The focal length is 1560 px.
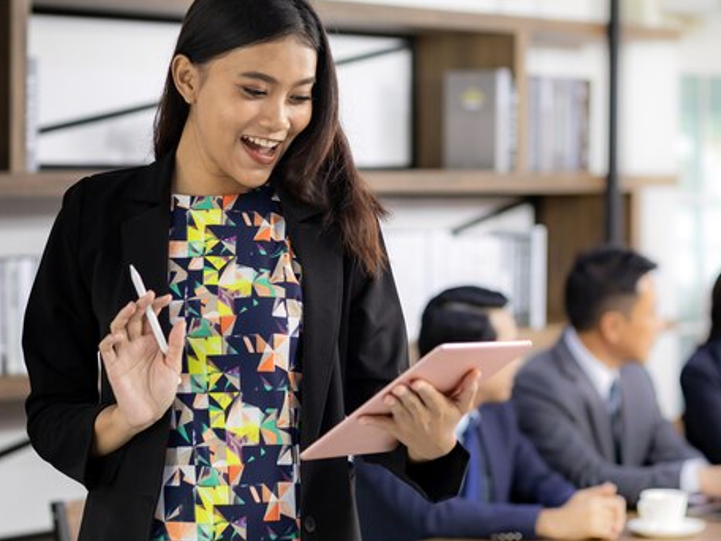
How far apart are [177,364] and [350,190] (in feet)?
1.00

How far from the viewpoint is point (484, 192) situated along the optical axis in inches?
178

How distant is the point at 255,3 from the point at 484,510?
1493mm

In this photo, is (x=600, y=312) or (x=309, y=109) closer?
(x=309, y=109)

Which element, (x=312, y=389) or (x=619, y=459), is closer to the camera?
(x=312, y=389)

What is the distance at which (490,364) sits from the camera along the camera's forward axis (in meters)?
1.69

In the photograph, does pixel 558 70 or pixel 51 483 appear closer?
pixel 51 483

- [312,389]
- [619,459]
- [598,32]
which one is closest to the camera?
[312,389]

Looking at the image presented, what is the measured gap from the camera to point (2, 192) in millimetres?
3448

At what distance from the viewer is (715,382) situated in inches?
155

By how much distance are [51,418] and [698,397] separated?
2602 millimetres

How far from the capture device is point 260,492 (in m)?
1.63

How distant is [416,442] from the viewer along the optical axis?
5.44 ft

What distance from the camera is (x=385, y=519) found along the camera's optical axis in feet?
9.80

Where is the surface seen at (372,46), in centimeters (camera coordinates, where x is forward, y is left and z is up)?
(443, -3, 64)

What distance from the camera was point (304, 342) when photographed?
163cm

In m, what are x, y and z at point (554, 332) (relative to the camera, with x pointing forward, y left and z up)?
(4.53, -0.56, -0.18)

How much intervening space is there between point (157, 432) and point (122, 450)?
0.05 m

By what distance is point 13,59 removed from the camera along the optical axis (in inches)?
134

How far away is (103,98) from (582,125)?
1.51m

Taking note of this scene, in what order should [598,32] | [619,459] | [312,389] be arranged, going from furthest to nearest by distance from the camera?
1. [598,32]
2. [619,459]
3. [312,389]

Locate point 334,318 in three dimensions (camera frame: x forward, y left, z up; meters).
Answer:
(1.65, 0.03, -0.05)

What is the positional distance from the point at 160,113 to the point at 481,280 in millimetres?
2751
